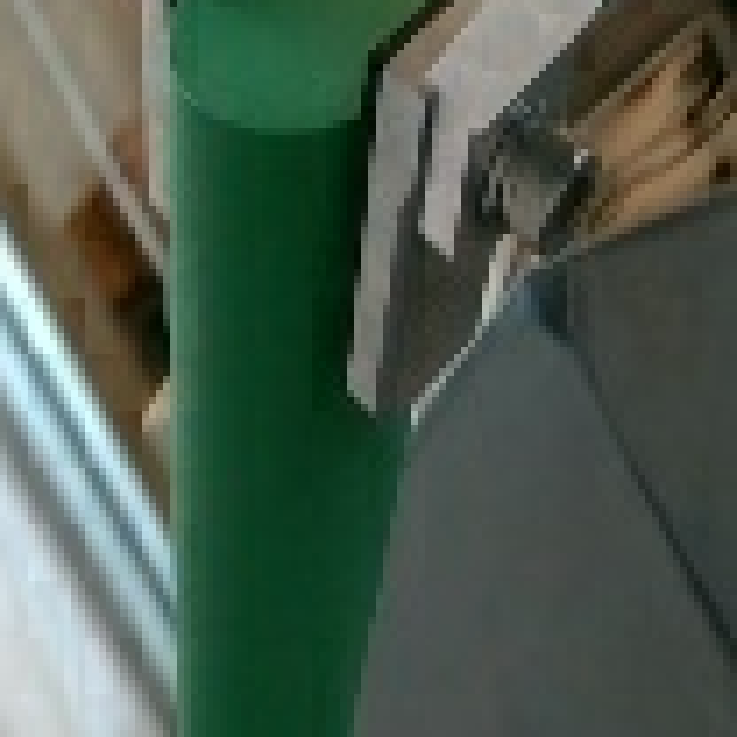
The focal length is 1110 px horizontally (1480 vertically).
Q: Distance of pixel column 244, row 74 relative to pixel column 449, row 442, in centimeters? No need to be exact.
A: 51 centimeters or so.
Q: Determine whether pixel column 449, row 442 is positioned at a distance of less than 110 centimeters from the camera. Yes or no?
A: Yes
Q: What depth would a depth sensor at the camera report for pixel column 258, row 421, in centimeters? No need to be exact.
A: The camera is 14 centimeters from pixel column 258, row 421.
Q: From where this photo was taken, how far away is pixel column 605, row 605, in centimeters? No need to be exact.
A: Somewhere near 58 centimeters.
Q: Which one is farther, camera-wise: pixel column 662, row 527 or pixel column 372, row 364?
A: pixel column 662, row 527
